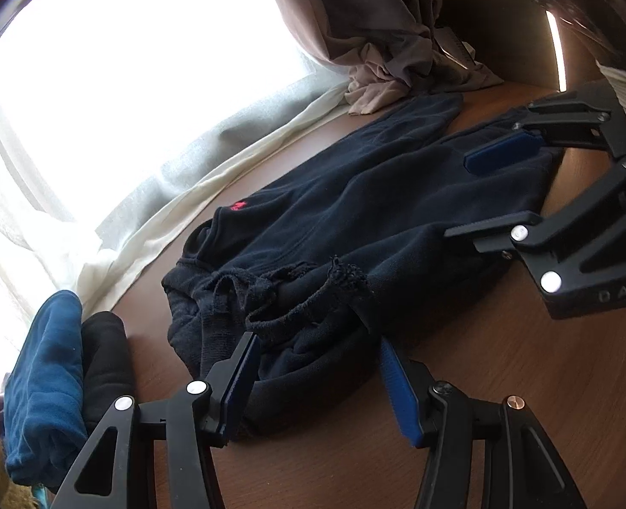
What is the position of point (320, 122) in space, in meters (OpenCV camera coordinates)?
(0.016, -0.281, 0.504)

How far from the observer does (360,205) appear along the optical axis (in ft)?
0.662

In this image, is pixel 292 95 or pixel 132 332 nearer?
pixel 132 332

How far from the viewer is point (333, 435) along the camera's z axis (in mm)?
111

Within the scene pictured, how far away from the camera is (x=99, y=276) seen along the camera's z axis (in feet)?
1.206

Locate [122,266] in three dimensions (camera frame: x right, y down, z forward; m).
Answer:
(-0.360, 0.016, 0.399)

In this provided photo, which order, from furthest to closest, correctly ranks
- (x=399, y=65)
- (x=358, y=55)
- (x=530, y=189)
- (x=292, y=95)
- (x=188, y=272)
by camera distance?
(x=292, y=95) > (x=358, y=55) > (x=399, y=65) > (x=188, y=272) > (x=530, y=189)

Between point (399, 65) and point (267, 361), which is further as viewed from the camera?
point (399, 65)

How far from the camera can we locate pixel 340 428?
11.2 cm

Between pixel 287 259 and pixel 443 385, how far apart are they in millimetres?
151

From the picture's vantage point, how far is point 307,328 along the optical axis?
5.00 inches

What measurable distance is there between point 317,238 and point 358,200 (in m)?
0.046

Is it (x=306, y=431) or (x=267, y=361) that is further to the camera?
(x=267, y=361)

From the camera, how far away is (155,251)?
1.250 feet

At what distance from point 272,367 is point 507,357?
5.09 inches

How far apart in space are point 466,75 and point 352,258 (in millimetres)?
510

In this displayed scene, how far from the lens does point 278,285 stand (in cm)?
16.7

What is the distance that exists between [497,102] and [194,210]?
1.840 feet

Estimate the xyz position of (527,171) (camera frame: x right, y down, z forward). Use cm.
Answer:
(16.5, -6.8, 14.5)

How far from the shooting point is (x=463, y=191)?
6.78 inches

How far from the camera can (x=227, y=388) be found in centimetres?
7.3

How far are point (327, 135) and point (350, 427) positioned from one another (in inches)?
16.88

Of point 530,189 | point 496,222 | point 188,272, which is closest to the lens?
point 496,222
